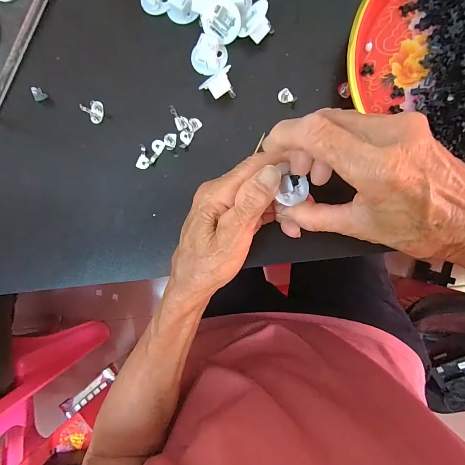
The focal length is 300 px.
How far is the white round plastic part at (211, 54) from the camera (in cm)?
26.7
